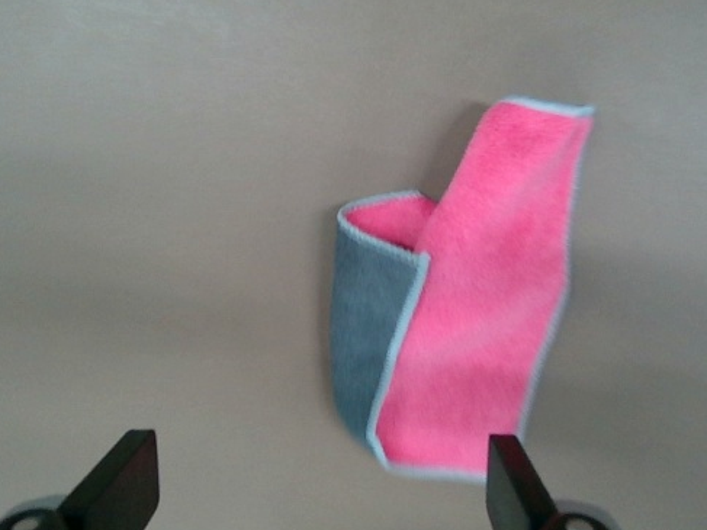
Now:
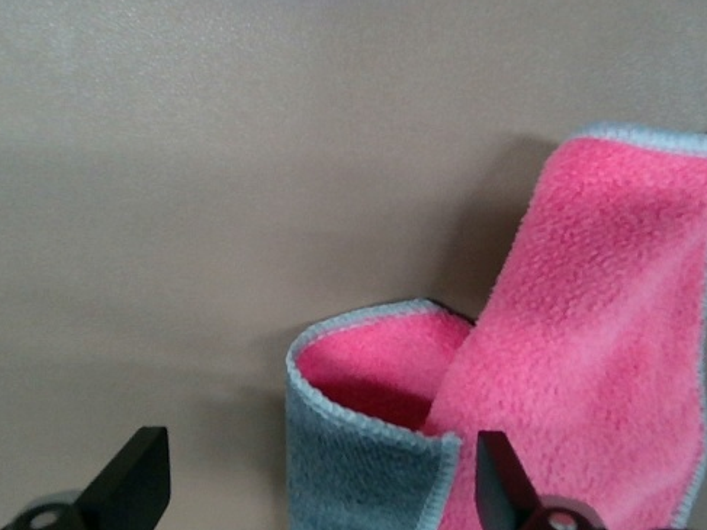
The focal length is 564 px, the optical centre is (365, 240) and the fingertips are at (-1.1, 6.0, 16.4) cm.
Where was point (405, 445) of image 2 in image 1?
[401, 258]
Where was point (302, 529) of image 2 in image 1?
[339, 312]
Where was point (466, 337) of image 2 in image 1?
[436, 206]
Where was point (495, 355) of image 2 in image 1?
[451, 212]
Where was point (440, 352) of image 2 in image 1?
[422, 218]
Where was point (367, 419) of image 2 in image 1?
[381, 243]
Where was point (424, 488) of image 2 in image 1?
[409, 284]
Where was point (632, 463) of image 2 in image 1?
[522, 282]
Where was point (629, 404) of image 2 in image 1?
[521, 249]
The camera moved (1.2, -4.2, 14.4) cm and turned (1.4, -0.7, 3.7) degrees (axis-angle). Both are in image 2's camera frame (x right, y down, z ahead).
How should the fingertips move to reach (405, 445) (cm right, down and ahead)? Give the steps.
Match in image 1: (401, 258)
Lens distortion: small
With the camera's turn undone = (401, 258) rotated by (-1.4, 0.7, -3.7) degrees = (409, 269)
Disparity in y = 269 − 445 = -176 px
Pixels from centre = 269 − 240 = 29 px
Depth = (focal length × move down − pixels from centre × move ahead) / disparity = (564 × (-4.2) − 29 × 14.4) / (-176) = (-2368.8 − 417.6) / (-176) = -2786.4 / (-176) = 15.8 cm
Right of the camera = (x − centre x) × depth / focal length = (405 − 365) × 15.8 / 564 = 1.1 cm
Down from the camera = (y − centre y) × depth / focal length = (445 − 240) × 15.8 / 564 = 5.7 cm
Offset = (right, down, depth) − fingertips = (1.1, 5.7, 15.8) − (-1.1, 6.0, 16.4) = (2.2, -0.3, -0.6) cm
Between the fingers? maybe
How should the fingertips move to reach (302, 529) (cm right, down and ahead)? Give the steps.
Match in image 1: (339, 312)
Lens distortion: small
With the camera's turn undone = (339, 312) rotated by (-1.4, 0.7, -3.7) degrees = (351, 327)
Disparity in y = 327 − 529 = -202 px
Pixels from centre = 327 − 240 = 87 px
Depth = (focal length × move down − pixels from centre × move ahead) / disparity = (564 × (-4.2) − 87 × 14.4) / (-202) = (-2368.8 − 1252.8) / (-202) = -3621.6 / (-202) = 17.9 cm
Right of the camera = (x − centre x) × depth / focal length = (302 − 365) × 17.9 / 564 = -2.0 cm
Down from the camera = (y − centre y) × depth / focal length = (529 − 240) × 17.9 / 564 = 9.2 cm
Offset = (right, down, depth) − fingertips = (-2.0, 9.2, 17.9) − (-1.1, 6.0, 16.4) = (-0.9, 3.2, 1.5) cm
Between the fingers? no
